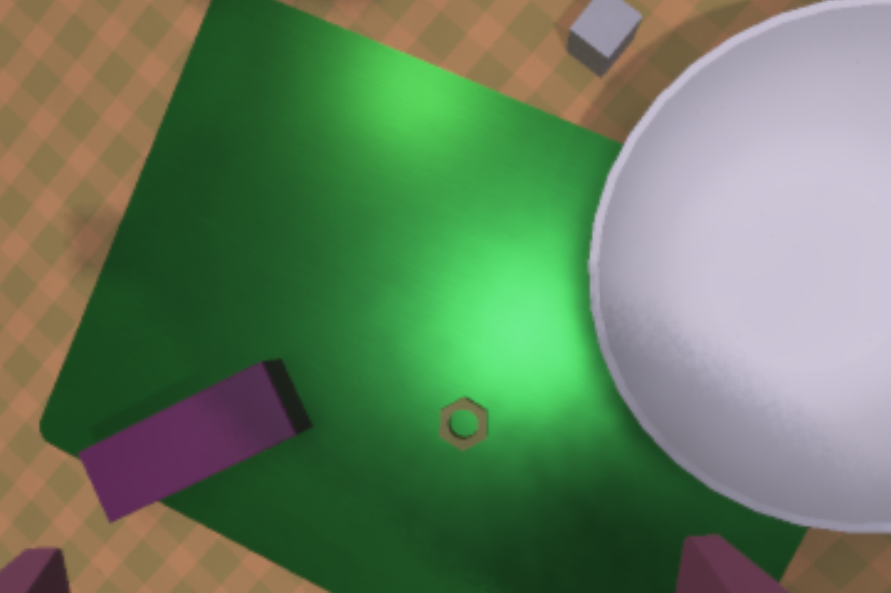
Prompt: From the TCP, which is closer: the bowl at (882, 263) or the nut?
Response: nut

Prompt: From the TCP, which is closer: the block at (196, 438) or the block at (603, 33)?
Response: block at (196, 438)

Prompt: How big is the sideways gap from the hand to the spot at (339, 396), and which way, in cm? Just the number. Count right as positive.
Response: -1.6

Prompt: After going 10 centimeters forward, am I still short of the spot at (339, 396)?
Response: yes

